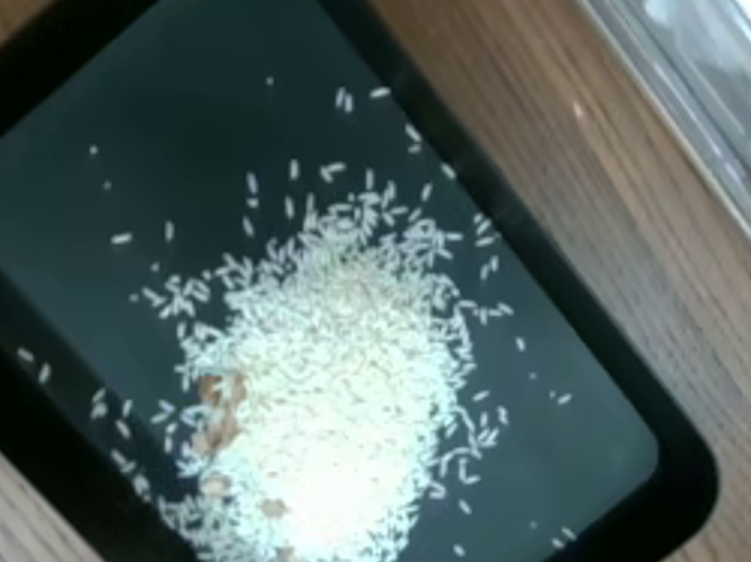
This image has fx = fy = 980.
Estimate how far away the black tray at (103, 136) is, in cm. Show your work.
Physical size ≈ 20.8 cm
Opposite edges: (72, 525), (492, 166)
Size in pixels = √((492 - 72)² + (525 - 166)²) = 553 px
Distance = focal length · physical size / size in pixels = 980 · 20.8 / 553 = 36.9 cm
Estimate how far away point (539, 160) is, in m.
0.357
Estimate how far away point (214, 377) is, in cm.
36.3
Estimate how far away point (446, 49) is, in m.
0.346
